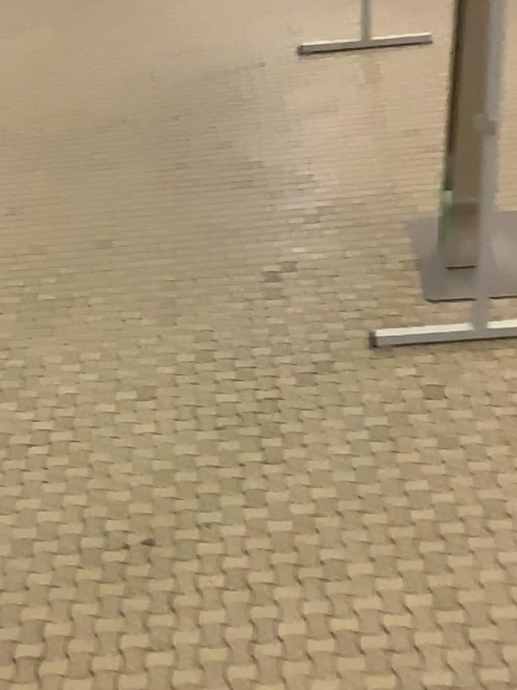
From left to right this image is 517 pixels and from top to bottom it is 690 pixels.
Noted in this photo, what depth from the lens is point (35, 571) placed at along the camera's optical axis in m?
1.93

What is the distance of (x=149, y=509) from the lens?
6.72 ft

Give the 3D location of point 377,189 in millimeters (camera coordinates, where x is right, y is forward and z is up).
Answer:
(298, 3068, 388)

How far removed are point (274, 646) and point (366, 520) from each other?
31cm

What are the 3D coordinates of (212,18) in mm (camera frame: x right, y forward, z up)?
(-167, 4377, 1164)

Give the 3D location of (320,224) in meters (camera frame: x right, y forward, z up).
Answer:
(0.15, 2.92, 0.29)

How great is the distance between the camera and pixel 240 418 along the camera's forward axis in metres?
2.26

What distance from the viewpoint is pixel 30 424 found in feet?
7.53

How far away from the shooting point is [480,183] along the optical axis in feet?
8.12

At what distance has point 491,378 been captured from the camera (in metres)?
2.31

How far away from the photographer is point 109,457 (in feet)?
7.16

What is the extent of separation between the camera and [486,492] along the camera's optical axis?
2.02 metres

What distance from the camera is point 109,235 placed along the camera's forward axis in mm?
2952
